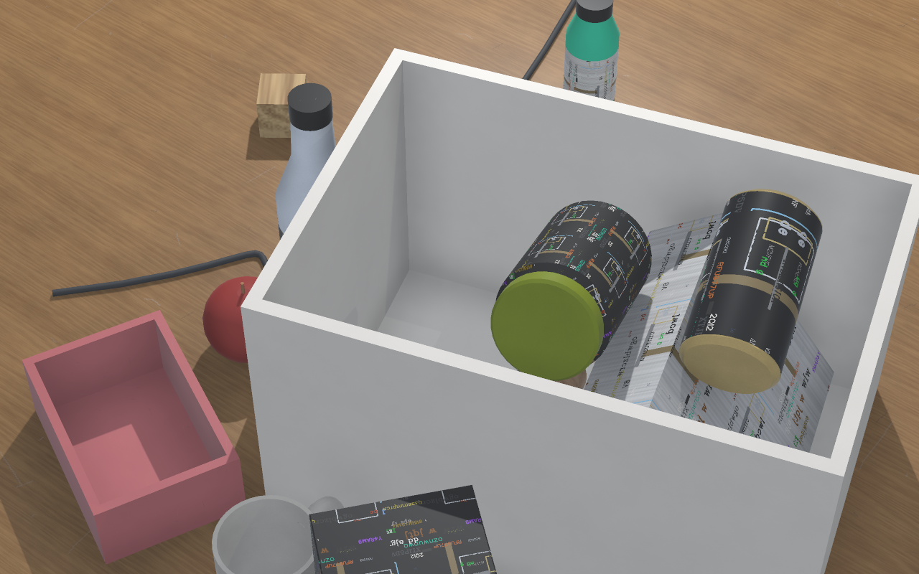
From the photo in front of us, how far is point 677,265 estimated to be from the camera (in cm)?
129.3

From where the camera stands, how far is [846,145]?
5.247 ft

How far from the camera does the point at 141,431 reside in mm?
1394

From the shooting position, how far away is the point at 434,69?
4.384ft

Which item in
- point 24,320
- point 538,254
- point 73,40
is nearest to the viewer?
point 538,254

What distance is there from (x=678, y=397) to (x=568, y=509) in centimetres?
10.0

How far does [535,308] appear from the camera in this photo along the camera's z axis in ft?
3.88

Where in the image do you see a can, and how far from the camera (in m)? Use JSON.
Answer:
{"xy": [751, 291], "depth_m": 1.202}

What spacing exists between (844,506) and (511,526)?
0.26m

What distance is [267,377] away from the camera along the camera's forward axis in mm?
1230

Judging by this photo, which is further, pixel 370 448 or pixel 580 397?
pixel 370 448

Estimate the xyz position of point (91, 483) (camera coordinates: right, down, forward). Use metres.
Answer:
(-0.262, 0.141, 1.363)

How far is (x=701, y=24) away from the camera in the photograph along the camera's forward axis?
67.09 inches

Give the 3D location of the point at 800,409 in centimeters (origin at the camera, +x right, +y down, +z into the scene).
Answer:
(23.9, 8.6, 133.7)

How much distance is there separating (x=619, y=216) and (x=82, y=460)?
0.43 m

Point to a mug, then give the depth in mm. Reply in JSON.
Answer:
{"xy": [267, 536], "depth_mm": 1249}

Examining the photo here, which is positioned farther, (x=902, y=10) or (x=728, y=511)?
(x=902, y=10)

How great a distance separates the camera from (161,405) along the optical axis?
141.0 cm

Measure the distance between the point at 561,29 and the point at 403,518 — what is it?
2.235ft
